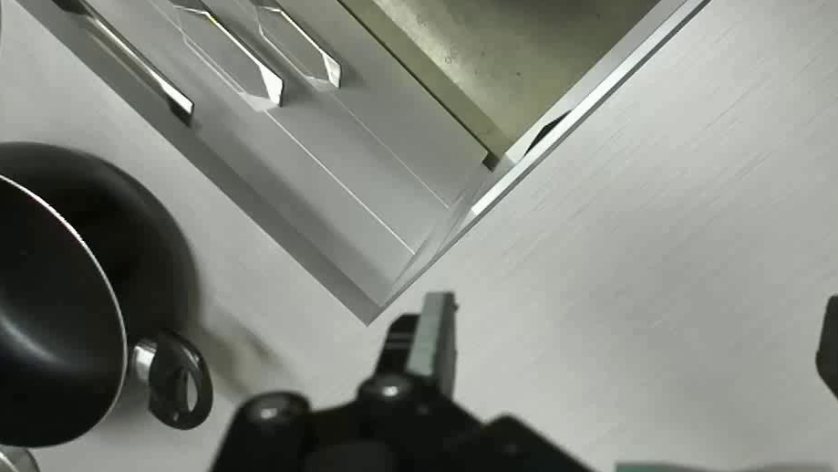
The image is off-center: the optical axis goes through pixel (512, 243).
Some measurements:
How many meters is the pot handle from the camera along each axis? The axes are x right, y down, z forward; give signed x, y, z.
(-0.261, 0.098, 0.528)
